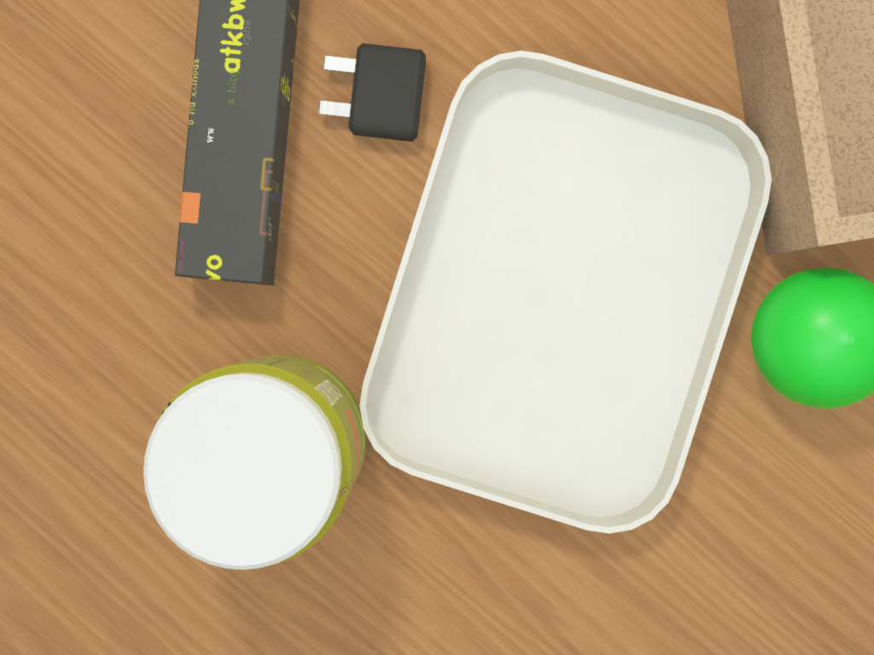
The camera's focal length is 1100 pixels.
[request] The jar at x=254, y=460 — depth?
A: 4.9 cm
B: 43.1 cm
C: 10.1 cm
D: 20.9 cm
[reply] B
[request] Can you tell how far the point at x=537, y=368 is from the camera?
A: 116.1 cm
B: 54.9 cm
[reply] B
[request] Find the distance between the plug at x=381, y=91 and the camera.
A: 33.4 cm
B: 53.1 cm
[reply] B
[request] From the camera's point of view, is the point at x=118, y=339 or the point at x=285, y=536 farther away?
A: the point at x=285, y=536
B: the point at x=118, y=339
[reply] B
[request] Is the point at x=607, y=90 less than 110 cm from the camera?
A: No
B: Yes
[reply] B
[request] For this image, determine the depth of the ball at x=818, y=338.
A: 79.2 cm
B: 48.8 cm
[reply] B
